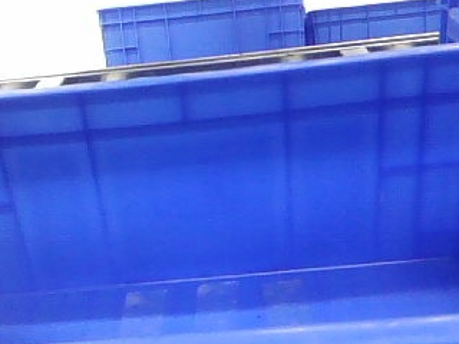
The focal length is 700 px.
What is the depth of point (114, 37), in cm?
140.2
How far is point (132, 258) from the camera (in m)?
0.527
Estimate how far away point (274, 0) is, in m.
1.376
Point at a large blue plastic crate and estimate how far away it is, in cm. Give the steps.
Position in the image: (261, 20)
Edges: (103, 38), (304, 16)
Apparent size = √((304 - 103)² + (38 - 16)²) = 202 px
Physical size ≈ 40.0 cm
Depth = focal length × physical size / apparent size = 700 × 40.0 / 202 = 138.6 cm
